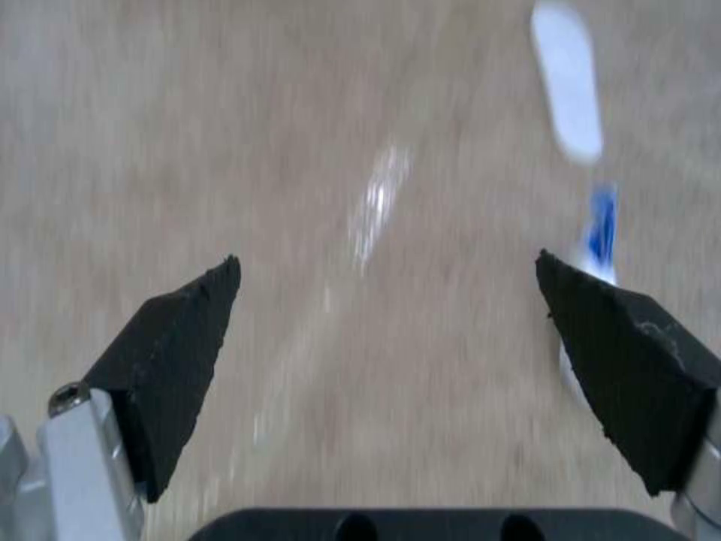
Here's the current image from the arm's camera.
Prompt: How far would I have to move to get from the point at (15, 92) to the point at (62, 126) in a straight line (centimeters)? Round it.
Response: 6

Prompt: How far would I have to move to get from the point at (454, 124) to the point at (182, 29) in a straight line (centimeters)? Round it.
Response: 39

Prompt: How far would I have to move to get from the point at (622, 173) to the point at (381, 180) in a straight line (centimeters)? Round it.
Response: 38

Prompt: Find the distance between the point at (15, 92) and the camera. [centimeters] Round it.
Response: 42

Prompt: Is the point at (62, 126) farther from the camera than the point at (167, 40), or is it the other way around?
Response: point at (167, 40)

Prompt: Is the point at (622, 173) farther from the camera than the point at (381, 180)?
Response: Yes.

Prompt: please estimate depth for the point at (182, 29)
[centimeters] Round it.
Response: 50

